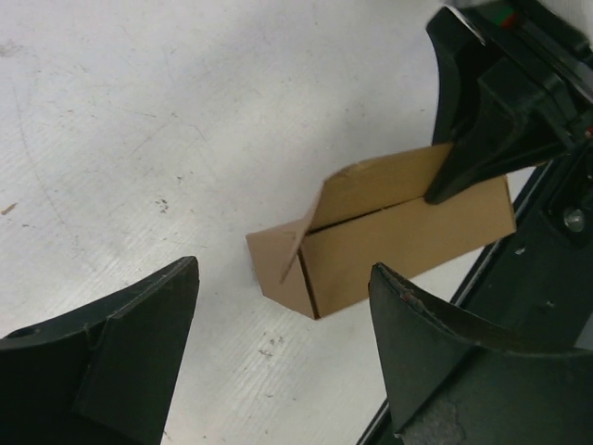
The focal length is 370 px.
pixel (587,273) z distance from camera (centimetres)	42
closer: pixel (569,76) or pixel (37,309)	pixel (569,76)
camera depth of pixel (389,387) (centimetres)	11
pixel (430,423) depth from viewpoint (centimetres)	8
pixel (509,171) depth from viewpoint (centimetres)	19
